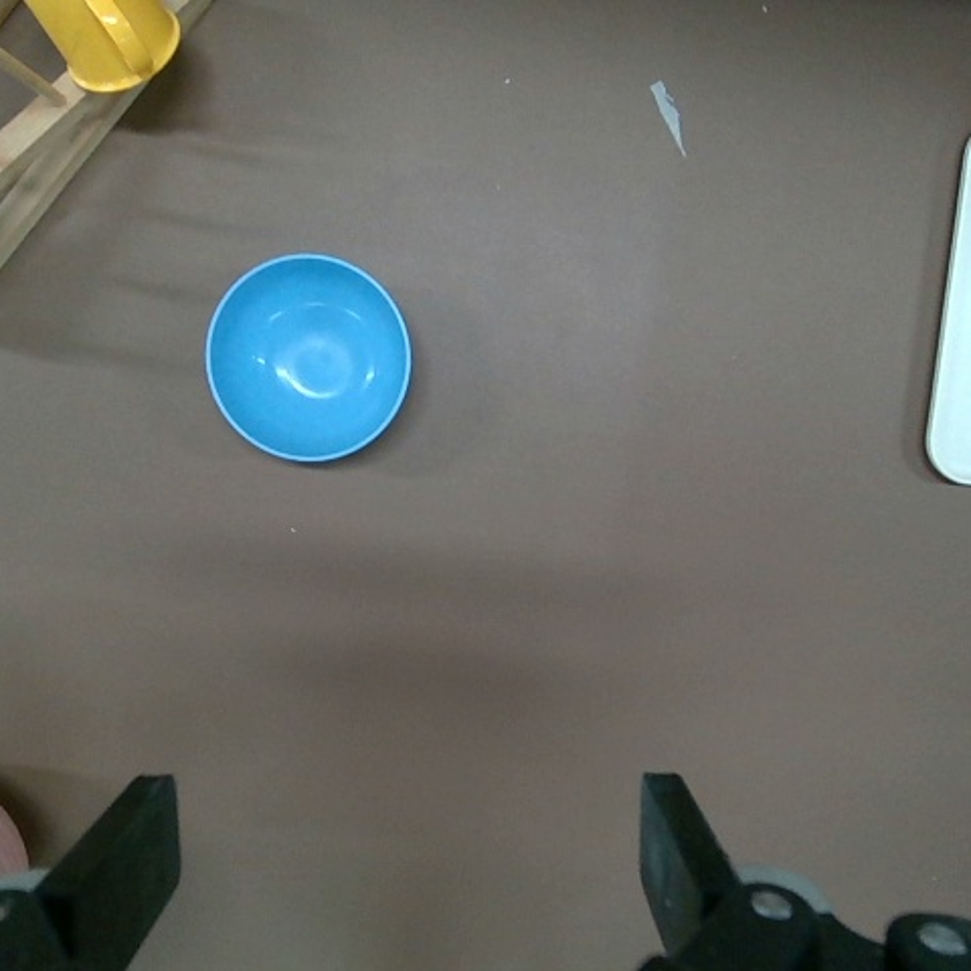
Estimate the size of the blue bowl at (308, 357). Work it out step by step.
Real size: about 13.6 cm
Edge pixels: (308, 255), (308, 462)
Apparent size = 462 - 255 = 207 px
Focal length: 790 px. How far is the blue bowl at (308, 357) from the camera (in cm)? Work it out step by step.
Depth = focal length * real size / apparent size = 790 * 13.6 / 207 = 51.9 cm
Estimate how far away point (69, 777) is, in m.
0.598
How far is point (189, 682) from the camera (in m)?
0.589
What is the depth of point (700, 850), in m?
0.118
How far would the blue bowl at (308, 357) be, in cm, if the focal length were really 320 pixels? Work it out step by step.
Depth = focal length * real size / apparent size = 320 * 13.6 / 207 = 21.0 cm
